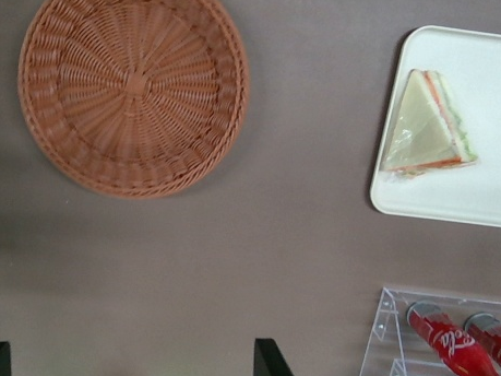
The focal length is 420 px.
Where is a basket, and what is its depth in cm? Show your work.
Location: (132, 74)
Edge pixels: (19, 79), (248, 79)
Apparent size = 248 - 19 = 229 px
Physical size: about 29.1 cm
Distance from the camera = focal length * physical size / apparent size = 420 * 29.1 / 229 = 53.4 cm
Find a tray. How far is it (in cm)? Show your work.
Location: (491, 69)
Edge pixels: (453, 220), (475, 32)
Apparent size = sqrt((475 - 453)^2 + (220 - 32)^2) = 189 px
Physical size: about 26.8 cm
Distance from the camera = focal length * physical size / apparent size = 420 * 26.8 / 189 = 59.6 cm
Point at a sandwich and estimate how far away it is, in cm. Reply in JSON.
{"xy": [428, 140], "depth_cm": 55.3}
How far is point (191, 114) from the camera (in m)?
0.586
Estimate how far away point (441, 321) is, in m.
0.613
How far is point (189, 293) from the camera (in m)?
0.666
